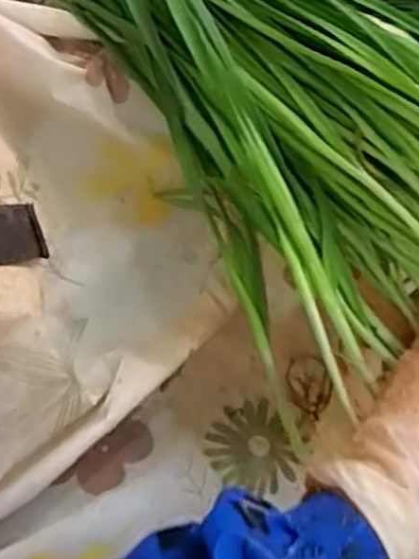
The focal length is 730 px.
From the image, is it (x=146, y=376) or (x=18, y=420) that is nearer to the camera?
(x=18, y=420)

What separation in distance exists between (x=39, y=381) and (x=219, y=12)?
211 millimetres

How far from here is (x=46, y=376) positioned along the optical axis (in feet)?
1.225

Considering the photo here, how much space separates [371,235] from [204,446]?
166 millimetres

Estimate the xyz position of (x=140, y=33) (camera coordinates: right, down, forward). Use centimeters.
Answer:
(-3.8, -13.4, 39.5)

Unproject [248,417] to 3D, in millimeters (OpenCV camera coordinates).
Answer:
(25, 86, 472)

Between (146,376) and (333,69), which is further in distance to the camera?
(146,376)

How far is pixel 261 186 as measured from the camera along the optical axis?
14.57 inches

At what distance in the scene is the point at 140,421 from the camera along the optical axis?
45.7 centimetres

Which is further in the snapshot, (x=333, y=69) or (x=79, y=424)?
(x=79, y=424)

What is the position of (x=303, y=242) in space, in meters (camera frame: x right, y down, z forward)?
(0.046, -0.019, 0.361)

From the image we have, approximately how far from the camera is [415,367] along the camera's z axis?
35.4cm

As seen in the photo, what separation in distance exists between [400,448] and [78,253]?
0.215 metres

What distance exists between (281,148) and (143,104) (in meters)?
0.103

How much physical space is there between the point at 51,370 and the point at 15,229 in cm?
7.6

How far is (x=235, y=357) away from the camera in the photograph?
0.468 m

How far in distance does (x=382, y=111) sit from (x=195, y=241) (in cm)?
14.7

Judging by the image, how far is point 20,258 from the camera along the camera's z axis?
38.9cm

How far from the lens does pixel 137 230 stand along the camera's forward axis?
0.448m

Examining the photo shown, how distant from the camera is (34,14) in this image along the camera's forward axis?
0.424 metres

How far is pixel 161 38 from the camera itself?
0.390 m
